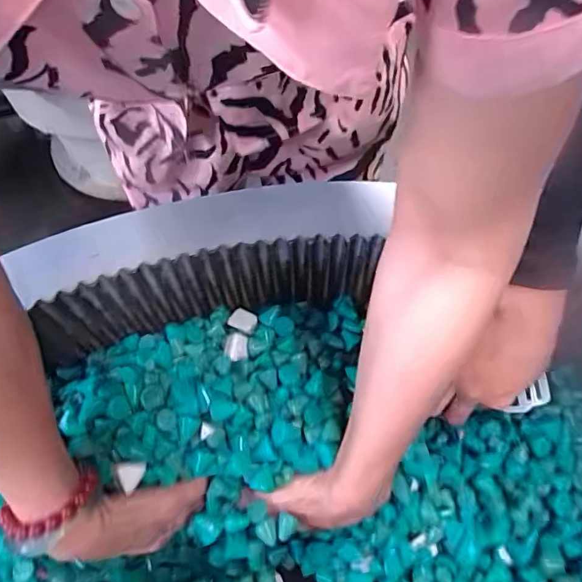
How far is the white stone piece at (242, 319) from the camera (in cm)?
44.3
